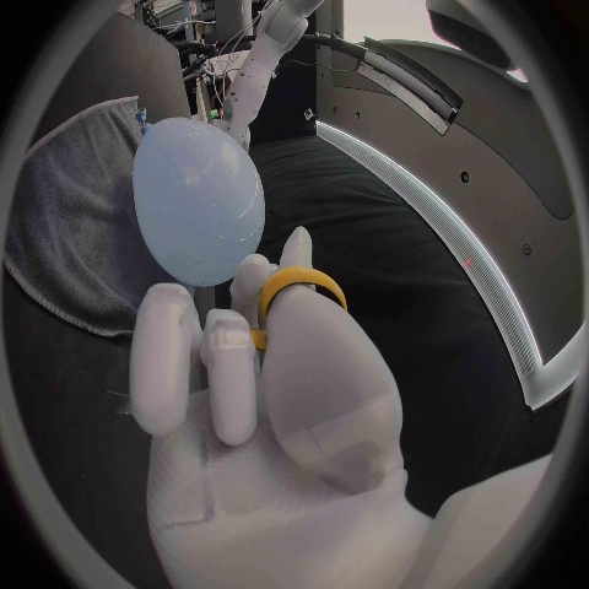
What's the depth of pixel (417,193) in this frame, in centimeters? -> 122.2 centimeters
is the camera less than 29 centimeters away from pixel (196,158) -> Yes
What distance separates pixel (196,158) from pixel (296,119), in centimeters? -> 314.5 centimeters
